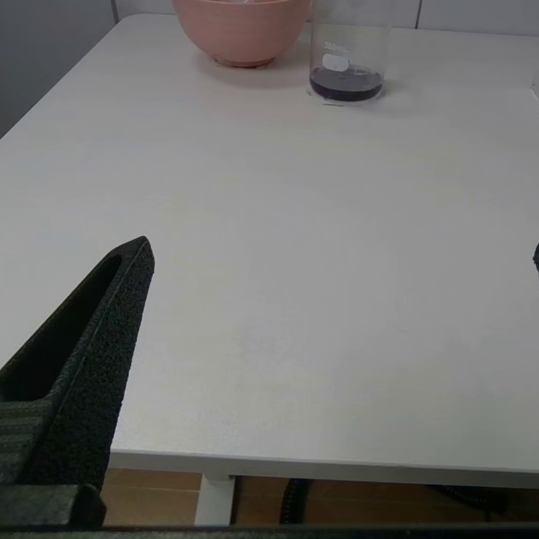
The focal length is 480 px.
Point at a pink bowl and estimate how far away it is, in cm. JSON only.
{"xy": [239, 31], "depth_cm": 46.9}
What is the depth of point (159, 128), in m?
0.419
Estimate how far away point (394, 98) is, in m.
0.469
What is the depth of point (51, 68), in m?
0.715
